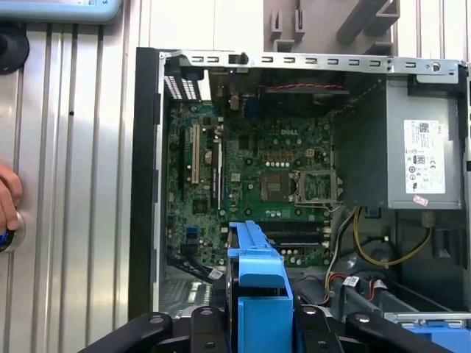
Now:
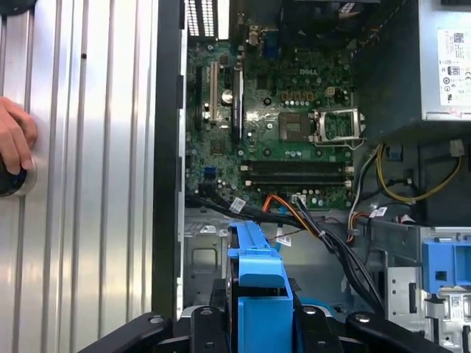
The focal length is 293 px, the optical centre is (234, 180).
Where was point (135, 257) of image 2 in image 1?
[120, 311]
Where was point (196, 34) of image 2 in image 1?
[179, 97]
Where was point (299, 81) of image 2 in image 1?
[280, 142]
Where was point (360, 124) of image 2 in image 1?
[338, 188]
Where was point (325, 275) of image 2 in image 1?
hidden
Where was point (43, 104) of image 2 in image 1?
[31, 161]
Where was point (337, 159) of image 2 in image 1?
[316, 219]
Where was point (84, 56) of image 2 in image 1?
[71, 113]
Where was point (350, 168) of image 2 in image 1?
[328, 230]
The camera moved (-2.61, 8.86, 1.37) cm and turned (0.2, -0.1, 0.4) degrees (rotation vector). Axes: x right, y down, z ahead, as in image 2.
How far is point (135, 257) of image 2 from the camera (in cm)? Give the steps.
Match in image 1: (120, 311)
Lens distortion: small
With the camera's turn undone = (120, 311) rotated by (-0.2, 0.1, -0.4) degrees = (121, 313)
Shift in y = 313 - 257 = 56 px
Pixels from centre = 313 - 180 = 133 px
Depth = (focal length · move down - pixels from centre · move ahead) / shift = (293 · 8.86 - 133 · 1.37) / 56 = (2595.98 - 182.21) / 56 = 2413.77 / 56 = 43.1 cm
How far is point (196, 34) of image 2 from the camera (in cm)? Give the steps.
Match in image 1: (179, 97)
Lens distortion: small
With the camera's turn undone = (179, 97) rotated by (-0.2, 0.1, -0.4) degrees = (179, 99)
Shift in y = 99 - 34 = 65 px
Pixels from centre = 99 - 180 = -81 px
Depth = (focal length · move down - pixels from centre · move ahead) / shift = (293 · 8.86 - (-81) · 1.37) / 65 = (2595.98 - (-110.97)) / 65 = 2706.95 / 65 = 41.6 cm
